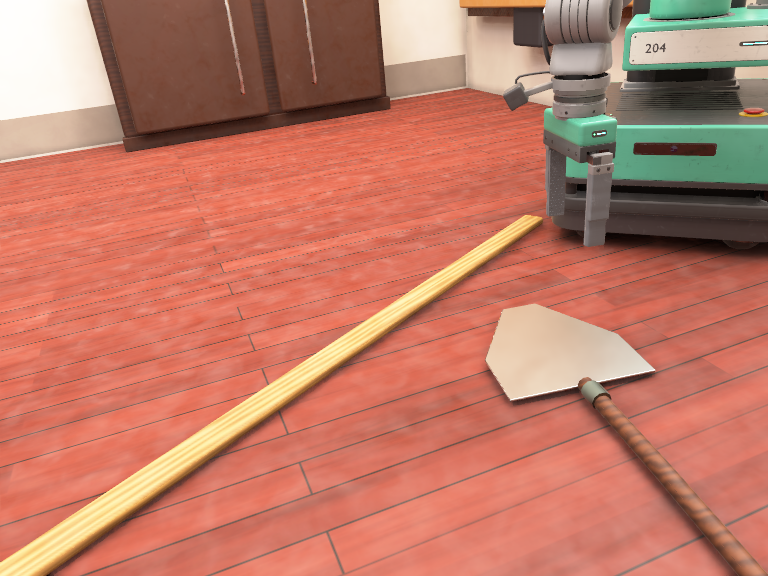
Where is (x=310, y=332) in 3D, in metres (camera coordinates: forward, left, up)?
(1.063, 0.129, -0.078)

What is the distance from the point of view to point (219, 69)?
2.499 metres

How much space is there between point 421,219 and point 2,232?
119.6 cm

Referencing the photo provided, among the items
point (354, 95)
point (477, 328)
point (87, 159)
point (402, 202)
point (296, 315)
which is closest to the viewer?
point (477, 328)

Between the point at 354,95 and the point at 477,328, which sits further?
the point at 354,95

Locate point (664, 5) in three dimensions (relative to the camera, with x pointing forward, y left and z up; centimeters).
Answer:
(115.2, -53.3, 53.7)

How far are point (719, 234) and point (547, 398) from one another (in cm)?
58.9

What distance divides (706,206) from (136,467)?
1071 millimetres

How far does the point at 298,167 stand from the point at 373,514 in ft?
5.142

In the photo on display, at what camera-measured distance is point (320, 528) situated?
67.3cm

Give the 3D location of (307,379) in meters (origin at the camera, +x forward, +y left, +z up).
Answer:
(0.904, 0.114, -0.136)

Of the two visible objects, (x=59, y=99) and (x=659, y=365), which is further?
(x=59, y=99)

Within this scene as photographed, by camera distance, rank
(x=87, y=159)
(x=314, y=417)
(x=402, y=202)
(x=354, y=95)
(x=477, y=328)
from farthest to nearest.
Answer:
(x=354, y=95)
(x=87, y=159)
(x=402, y=202)
(x=477, y=328)
(x=314, y=417)

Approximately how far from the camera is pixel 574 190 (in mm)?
1257

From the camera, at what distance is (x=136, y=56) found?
2.370 metres

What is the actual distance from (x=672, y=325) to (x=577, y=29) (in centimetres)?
51.8

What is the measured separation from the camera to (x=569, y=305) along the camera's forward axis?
1.066 m

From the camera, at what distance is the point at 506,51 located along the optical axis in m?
2.826

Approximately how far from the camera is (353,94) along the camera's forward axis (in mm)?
2746

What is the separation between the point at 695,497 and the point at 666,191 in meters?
0.740

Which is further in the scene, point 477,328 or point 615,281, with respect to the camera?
point 615,281

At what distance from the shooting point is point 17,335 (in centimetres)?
115.1

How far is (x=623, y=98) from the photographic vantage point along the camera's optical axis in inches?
54.05
